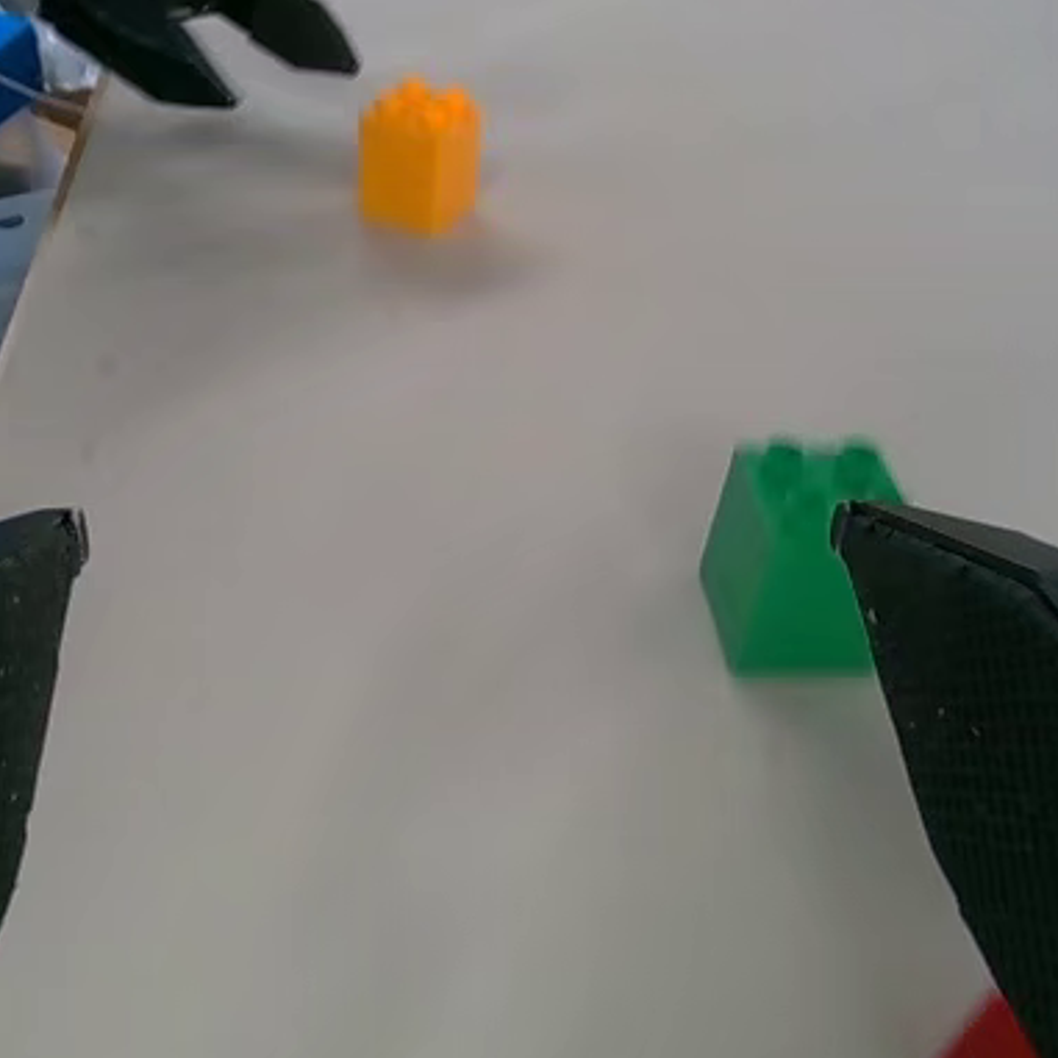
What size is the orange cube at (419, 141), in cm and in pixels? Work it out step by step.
Actual size ≈ 5.0 cm
Endpoints: (419, 79), (419, 237)
Size in the image = 237 - 79 = 158 px
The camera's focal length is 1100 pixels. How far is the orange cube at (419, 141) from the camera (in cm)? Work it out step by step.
Depth = focal length * actual size / size in the image = 1100 * 5.0 / 158 = 34.8 cm
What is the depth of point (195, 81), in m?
0.383
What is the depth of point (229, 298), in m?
0.333
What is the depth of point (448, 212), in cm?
36.7
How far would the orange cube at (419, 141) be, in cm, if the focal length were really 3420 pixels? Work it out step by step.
Depth = focal length * actual size / size in the image = 3420 * 5.0 / 158 = 108.2 cm
